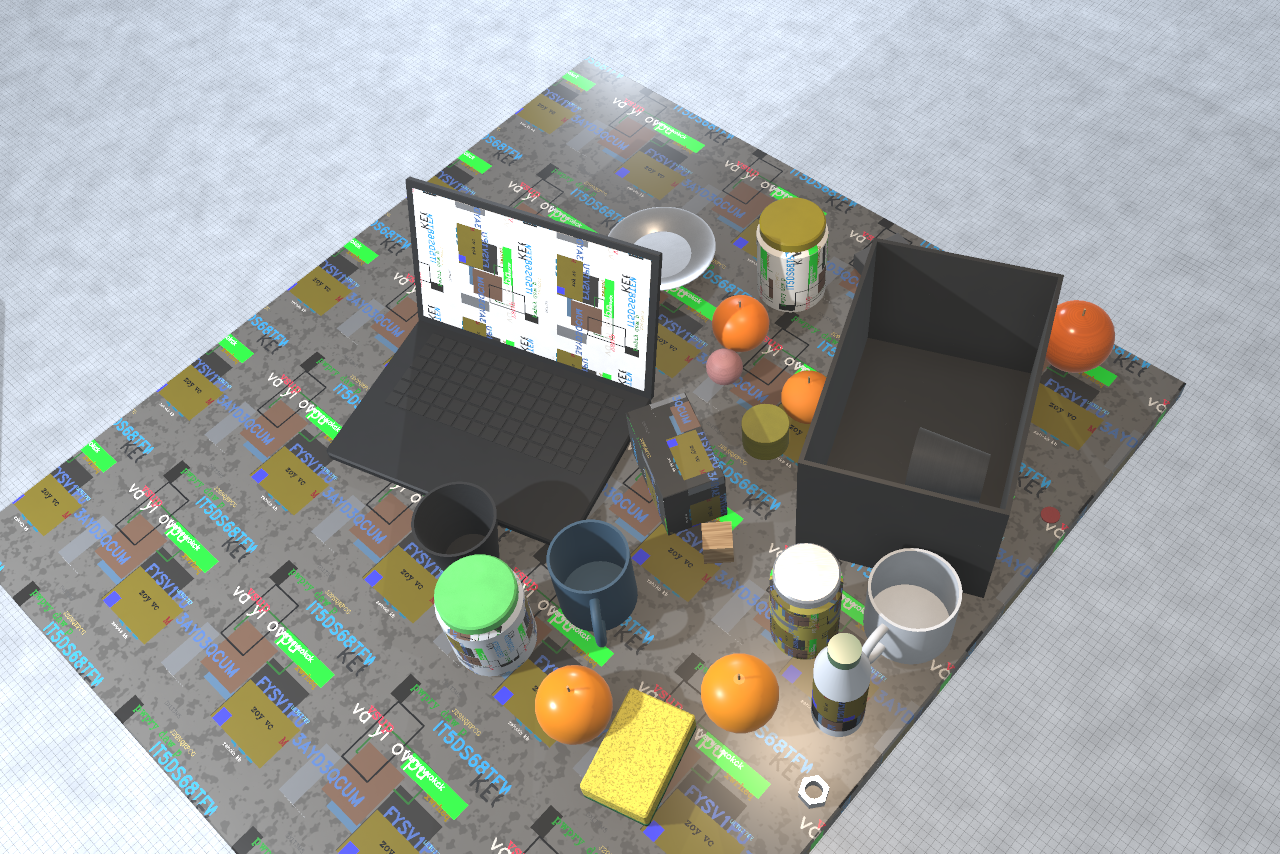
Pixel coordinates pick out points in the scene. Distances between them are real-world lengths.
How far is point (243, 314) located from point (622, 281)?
51.19 inches

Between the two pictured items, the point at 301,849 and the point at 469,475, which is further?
the point at 469,475

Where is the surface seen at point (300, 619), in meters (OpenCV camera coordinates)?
(-0.365, 0.207, 1.325)

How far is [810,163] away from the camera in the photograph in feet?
8.187

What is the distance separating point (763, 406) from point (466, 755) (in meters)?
0.493

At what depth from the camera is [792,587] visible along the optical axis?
1151mm

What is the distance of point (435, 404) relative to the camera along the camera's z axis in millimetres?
1454

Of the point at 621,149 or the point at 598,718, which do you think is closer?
the point at 598,718

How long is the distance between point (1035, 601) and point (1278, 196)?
39.89 inches

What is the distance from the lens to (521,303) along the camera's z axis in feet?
4.709

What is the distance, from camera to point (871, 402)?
1412 mm

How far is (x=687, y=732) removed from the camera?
1.187m

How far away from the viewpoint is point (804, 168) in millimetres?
2489

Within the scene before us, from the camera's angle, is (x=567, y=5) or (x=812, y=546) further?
(x=567, y=5)

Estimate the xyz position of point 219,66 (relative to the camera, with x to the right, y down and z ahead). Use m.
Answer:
(-0.969, -0.830, 2.841)

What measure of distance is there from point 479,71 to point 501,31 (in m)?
0.139

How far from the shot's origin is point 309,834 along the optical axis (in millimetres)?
1193
